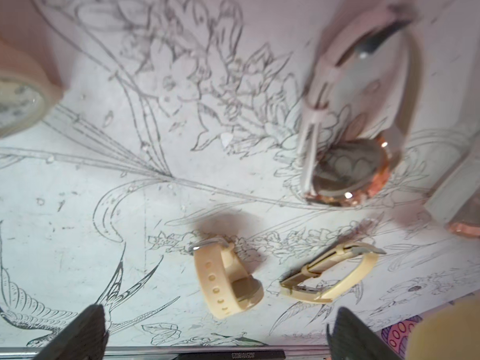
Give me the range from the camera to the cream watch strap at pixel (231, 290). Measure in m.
0.126 meters

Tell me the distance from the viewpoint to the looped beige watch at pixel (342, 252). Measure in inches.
7.1 inches

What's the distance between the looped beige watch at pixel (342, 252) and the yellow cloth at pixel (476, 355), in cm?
7.4 centimeters

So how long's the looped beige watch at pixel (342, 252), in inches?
2.6 inches

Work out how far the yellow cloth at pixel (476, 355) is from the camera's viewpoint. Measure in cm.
13.5 centimeters

